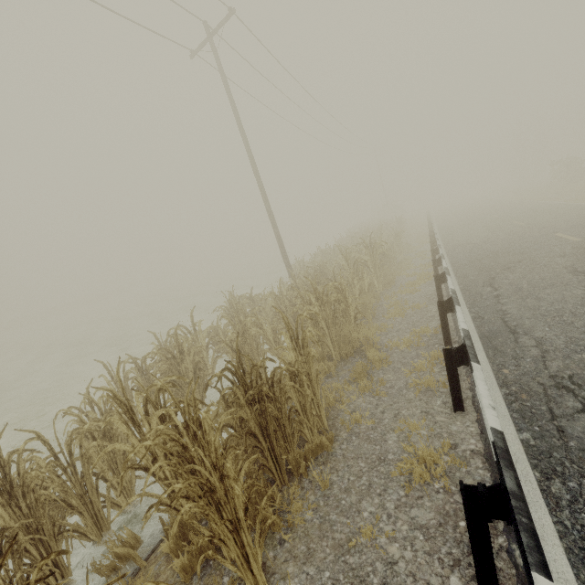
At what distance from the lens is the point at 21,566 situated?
9.82 ft

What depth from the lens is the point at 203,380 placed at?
6.39m

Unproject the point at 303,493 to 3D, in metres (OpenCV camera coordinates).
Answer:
(0.13, 2.28, 3.33)

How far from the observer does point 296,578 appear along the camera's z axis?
2529mm

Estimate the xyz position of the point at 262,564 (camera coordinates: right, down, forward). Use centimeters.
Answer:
(-28, 252, 271)

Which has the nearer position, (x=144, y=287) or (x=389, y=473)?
(x=389, y=473)

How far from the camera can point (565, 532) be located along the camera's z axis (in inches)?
86.4

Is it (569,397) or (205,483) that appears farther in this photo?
(569,397)

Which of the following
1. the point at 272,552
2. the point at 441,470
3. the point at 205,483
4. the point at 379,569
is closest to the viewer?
the point at 205,483

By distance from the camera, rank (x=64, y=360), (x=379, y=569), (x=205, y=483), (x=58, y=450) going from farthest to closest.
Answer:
(x=64, y=360) → (x=58, y=450) → (x=379, y=569) → (x=205, y=483)

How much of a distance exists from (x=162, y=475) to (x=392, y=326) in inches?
219

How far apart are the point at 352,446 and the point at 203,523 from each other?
6.43 ft

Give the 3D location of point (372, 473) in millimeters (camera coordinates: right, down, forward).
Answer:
(913, 2061, 3340)

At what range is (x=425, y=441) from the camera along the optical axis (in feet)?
11.7

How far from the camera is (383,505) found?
294 cm

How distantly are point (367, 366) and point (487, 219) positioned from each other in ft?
61.5

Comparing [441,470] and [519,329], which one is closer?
[441,470]

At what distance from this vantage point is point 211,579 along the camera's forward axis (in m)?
2.71

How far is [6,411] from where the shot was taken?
35.0ft

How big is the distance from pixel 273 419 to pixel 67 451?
2.67 meters
